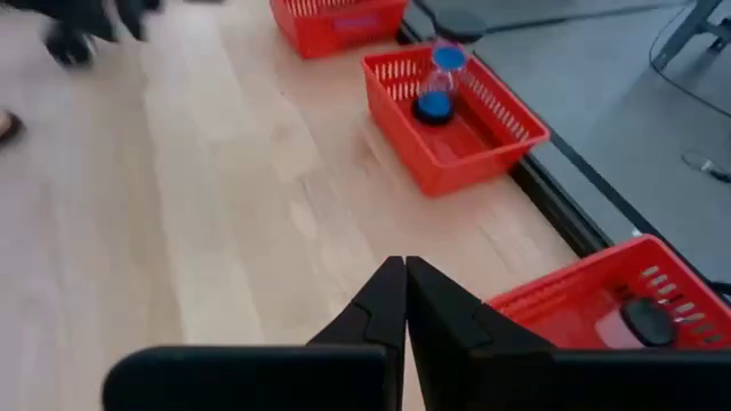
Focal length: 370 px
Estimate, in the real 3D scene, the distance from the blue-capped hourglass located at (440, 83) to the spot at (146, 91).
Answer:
29.5 cm
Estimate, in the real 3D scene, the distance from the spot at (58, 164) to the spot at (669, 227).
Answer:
173.8 cm
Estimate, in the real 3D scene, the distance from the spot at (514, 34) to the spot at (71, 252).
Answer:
234.4 cm
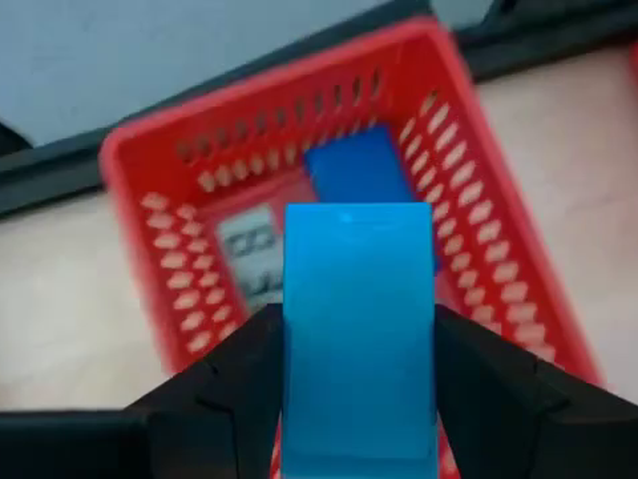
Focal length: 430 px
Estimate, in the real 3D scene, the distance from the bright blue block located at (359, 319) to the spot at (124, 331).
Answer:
12.5 cm
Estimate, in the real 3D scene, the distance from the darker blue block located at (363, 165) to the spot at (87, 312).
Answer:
13.0 cm
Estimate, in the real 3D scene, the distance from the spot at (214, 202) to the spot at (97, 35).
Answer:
115.5 cm
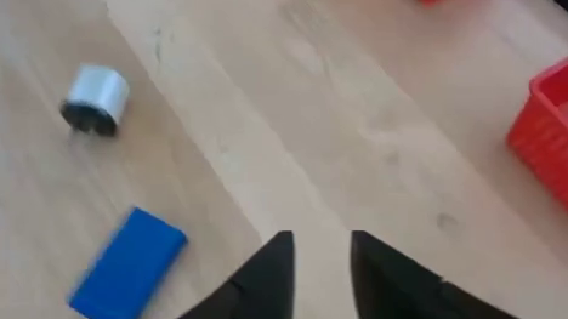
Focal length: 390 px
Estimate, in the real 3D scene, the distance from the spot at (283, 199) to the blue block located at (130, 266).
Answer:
9.3 cm
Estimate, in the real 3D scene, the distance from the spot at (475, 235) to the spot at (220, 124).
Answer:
17.2 cm
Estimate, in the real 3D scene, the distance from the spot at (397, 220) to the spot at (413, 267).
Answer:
15.7 cm
